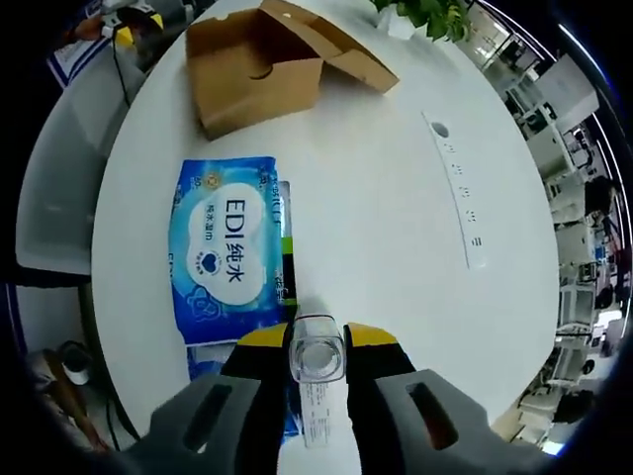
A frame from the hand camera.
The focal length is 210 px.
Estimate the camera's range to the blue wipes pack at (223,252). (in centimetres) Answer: 16.8
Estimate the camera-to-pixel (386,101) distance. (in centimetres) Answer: 29.6
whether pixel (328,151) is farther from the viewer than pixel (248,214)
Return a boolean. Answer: True
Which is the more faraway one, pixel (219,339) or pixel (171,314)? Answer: pixel (171,314)
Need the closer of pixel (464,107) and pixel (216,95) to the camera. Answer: pixel (216,95)
